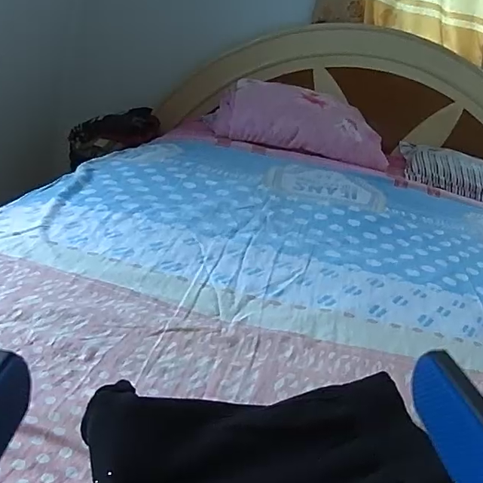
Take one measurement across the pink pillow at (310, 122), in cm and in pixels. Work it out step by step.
Real span: about 58.5 cm
Endpoints: (220, 103), (379, 137)
Apparent span = sqrt((379 - 220)^2 + (137 - 103)^2) = 163 px
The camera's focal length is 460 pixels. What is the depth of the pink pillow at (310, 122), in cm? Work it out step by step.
Depth = focal length * real span / apparent span = 460 * 58.5 / 163 = 165.1 cm
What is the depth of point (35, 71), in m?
1.809
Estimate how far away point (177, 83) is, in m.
2.047
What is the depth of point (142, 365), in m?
0.433
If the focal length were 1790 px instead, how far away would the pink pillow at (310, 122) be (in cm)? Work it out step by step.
Depth = focal length * real span / apparent span = 1790 * 58.5 / 163 = 642.4 cm
